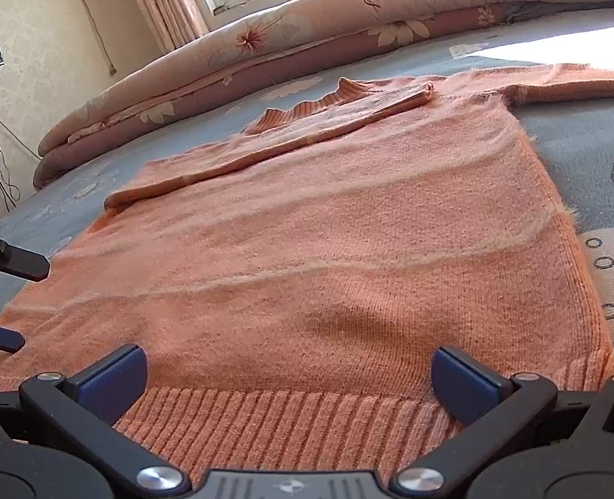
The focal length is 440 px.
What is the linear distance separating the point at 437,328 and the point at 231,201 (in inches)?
9.89

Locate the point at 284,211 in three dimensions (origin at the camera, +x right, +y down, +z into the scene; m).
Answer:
(-0.015, -0.026, 0.307)

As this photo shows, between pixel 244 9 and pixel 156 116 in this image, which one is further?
pixel 244 9

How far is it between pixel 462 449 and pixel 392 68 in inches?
29.21

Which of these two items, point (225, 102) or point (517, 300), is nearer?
point (517, 300)

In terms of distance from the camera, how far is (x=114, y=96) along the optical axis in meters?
1.287

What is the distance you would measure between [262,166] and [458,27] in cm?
76.6

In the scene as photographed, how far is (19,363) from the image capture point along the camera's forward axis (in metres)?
0.269

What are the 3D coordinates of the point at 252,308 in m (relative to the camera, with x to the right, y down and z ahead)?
(-0.027, 0.030, 0.222)

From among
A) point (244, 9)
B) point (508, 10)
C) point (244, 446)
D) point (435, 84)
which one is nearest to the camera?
point (244, 446)

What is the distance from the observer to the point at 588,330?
0.402ft

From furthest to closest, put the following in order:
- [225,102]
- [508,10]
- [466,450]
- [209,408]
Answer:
[225,102], [508,10], [209,408], [466,450]

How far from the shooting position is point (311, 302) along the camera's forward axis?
0.204 metres

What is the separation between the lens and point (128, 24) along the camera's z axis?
102.18 inches

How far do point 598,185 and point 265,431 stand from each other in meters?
0.206

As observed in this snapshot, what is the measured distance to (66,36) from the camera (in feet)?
7.341

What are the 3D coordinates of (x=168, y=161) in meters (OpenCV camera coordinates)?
(-0.202, -0.128, 0.616)

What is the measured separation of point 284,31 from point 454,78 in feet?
2.169

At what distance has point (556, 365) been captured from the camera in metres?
0.124

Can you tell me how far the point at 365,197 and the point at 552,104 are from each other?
0.628 feet

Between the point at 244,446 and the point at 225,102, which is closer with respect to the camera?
the point at 244,446

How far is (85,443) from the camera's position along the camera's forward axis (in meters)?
0.060

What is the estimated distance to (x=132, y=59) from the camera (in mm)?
2670
